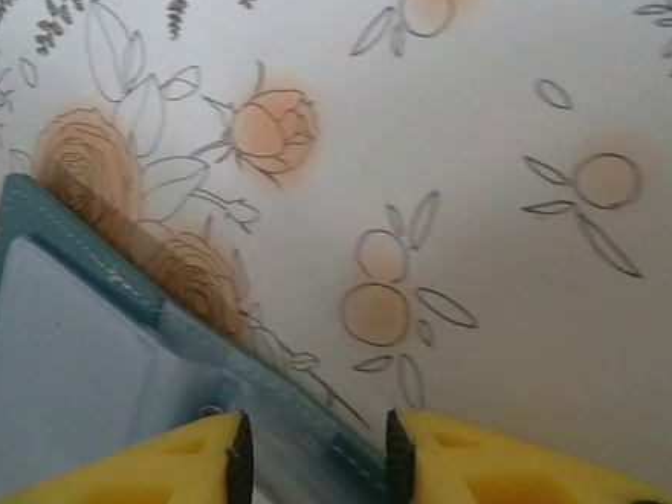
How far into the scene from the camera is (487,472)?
73 millimetres

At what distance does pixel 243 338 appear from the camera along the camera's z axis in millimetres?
118

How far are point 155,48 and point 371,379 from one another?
82 mm

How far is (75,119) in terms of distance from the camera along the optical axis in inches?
5.43

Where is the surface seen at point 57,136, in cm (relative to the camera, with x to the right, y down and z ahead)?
(-6.8, -2.8, 14.2)

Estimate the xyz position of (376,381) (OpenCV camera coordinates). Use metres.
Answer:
(0.007, 0.022, 0.105)

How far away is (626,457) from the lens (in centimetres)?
8.7

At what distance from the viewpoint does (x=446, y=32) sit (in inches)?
3.70

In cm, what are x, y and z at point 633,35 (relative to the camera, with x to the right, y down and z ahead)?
(4.1, -3.0, 8.2)

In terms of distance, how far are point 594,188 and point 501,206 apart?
0.53 inches

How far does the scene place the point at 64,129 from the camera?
0.140 metres

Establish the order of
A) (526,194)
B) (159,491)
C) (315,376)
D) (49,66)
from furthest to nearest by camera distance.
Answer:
(49,66) → (315,376) → (526,194) → (159,491)

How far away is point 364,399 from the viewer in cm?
10.7

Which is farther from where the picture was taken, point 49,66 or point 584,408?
point 49,66

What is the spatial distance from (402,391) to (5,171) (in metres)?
0.119

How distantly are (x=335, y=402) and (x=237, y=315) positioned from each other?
0.085ft

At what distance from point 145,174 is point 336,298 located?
5.3cm

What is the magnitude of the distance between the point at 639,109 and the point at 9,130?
0.476 feet

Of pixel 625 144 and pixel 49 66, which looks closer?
pixel 625 144

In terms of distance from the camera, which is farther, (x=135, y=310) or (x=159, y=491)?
(x=135, y=310)

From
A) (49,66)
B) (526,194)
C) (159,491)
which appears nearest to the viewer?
(159,491)

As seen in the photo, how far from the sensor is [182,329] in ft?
0.385

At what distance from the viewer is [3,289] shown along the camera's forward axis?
0.461 feet
